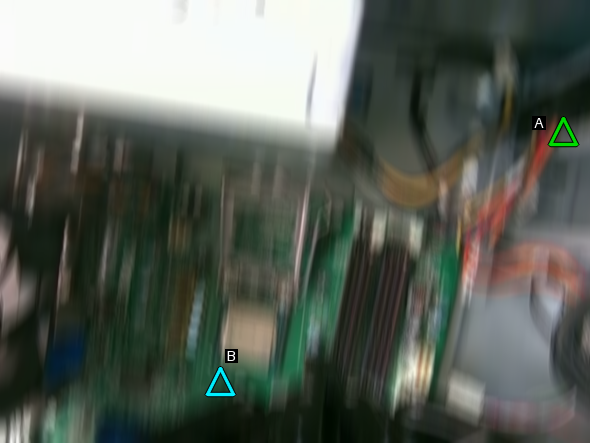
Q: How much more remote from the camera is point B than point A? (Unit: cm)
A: 5.8
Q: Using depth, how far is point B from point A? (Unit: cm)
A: 23.1
